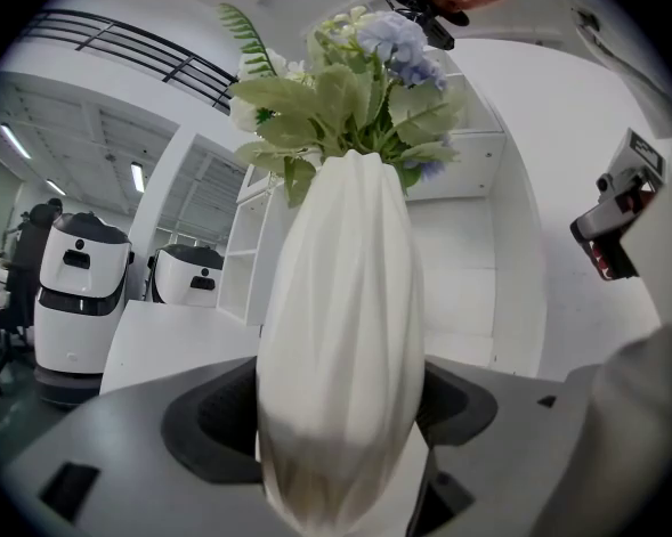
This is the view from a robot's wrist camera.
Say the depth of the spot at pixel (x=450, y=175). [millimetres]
about 388 millimetres

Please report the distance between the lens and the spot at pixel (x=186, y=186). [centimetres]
about 222.7 centimetres

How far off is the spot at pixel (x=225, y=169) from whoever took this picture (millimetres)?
about 1939 millimetres

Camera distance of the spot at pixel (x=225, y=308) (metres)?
about 0.660 metres

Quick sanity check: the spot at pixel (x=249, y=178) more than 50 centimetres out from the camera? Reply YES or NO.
YES

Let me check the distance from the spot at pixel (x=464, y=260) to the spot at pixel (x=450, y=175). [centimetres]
about 24.9 centimetres

